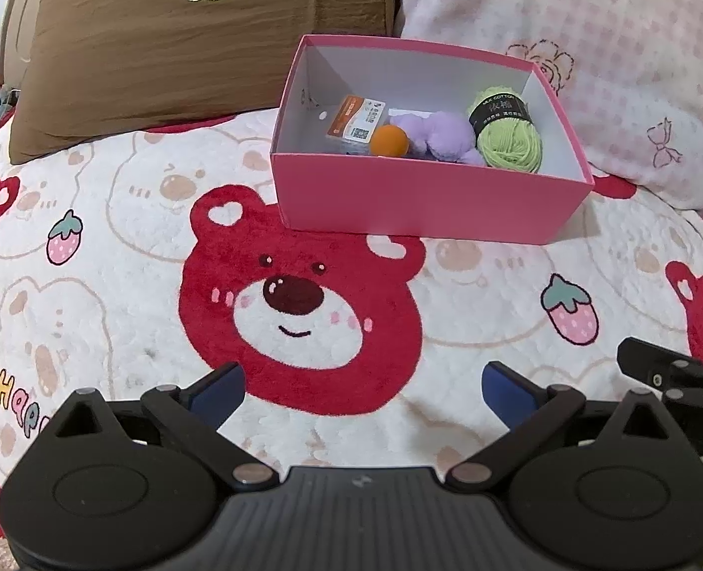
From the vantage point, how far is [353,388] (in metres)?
0.293

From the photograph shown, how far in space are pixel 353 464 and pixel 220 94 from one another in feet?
1.435

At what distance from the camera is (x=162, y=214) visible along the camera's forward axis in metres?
0.370

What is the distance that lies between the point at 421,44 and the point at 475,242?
23.5 cm

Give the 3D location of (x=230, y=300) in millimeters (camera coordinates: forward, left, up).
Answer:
(323, 108, -14)

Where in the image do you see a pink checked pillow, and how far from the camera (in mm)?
(629, 85), 336 mm

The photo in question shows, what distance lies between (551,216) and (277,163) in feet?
0.840

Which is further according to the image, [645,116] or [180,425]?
[645,116]

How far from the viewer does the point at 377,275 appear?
1.133 feet

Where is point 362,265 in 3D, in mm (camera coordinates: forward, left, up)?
(349, -11, 19)

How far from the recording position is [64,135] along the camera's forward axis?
0.397 metres

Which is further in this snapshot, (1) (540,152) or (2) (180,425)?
(1) (540,152)

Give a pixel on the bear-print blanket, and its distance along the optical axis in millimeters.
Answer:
(106,270), 336 millimeters

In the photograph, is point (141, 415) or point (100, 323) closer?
point (141, 415)

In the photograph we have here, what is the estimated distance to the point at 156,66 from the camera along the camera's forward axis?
372 millimetres

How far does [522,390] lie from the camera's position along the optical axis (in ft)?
0.351

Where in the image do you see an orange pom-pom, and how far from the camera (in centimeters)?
(390,140), 35.5 centimeters

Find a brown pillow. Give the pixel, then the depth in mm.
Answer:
(180, 55), 368 mm

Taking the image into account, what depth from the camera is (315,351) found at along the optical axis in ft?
1.009

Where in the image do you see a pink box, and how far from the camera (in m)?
(420, 200), 0.313 m

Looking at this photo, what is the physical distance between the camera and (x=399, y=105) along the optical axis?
0.442 metres

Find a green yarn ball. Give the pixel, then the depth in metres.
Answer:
(509, 137), 0.351 metres

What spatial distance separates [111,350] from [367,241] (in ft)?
0.890
